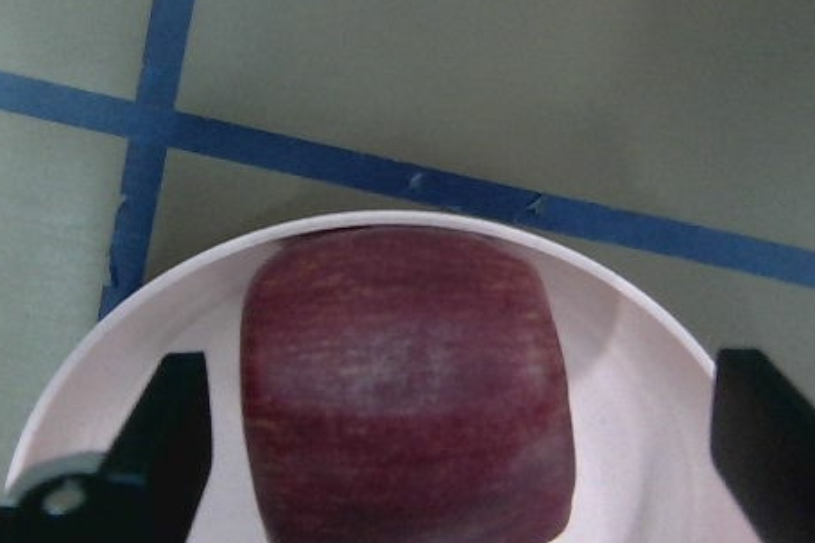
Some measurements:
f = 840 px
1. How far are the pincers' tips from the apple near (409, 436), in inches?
Around 0.6 in, I'd say.
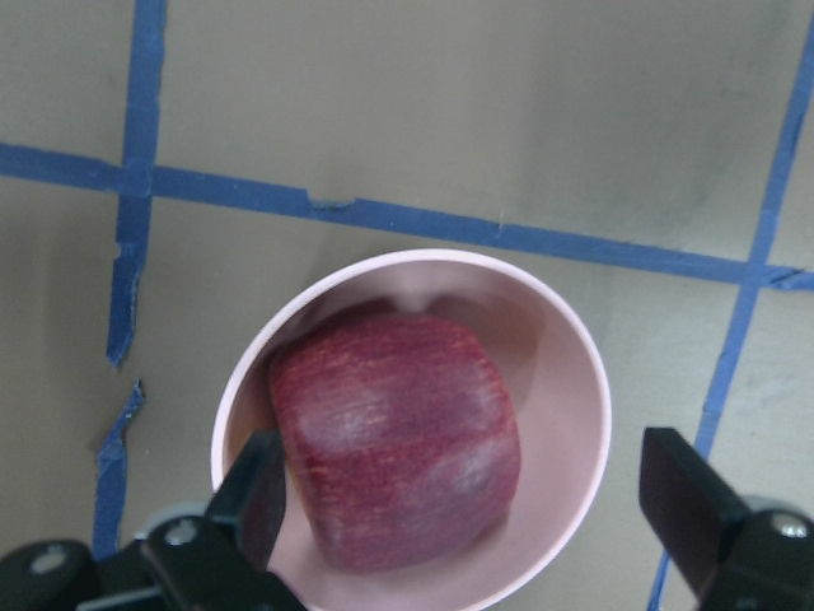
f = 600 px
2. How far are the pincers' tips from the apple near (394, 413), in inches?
Around 0.9 in, I'd say.
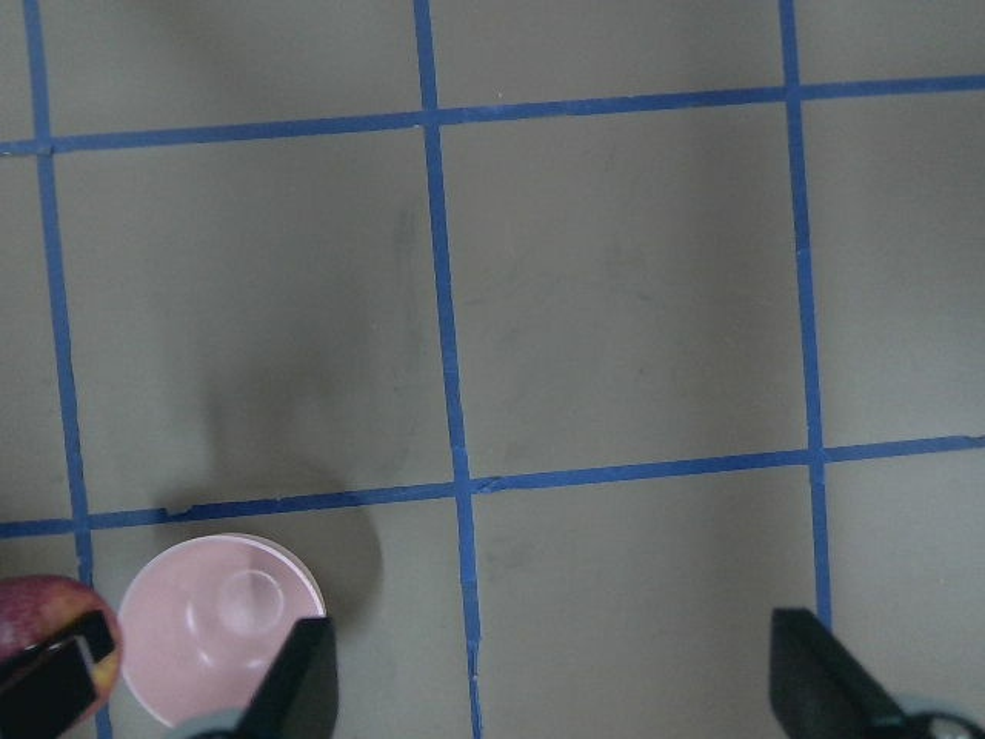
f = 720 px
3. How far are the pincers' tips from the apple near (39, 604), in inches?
Around 11.4 in, I'd say.
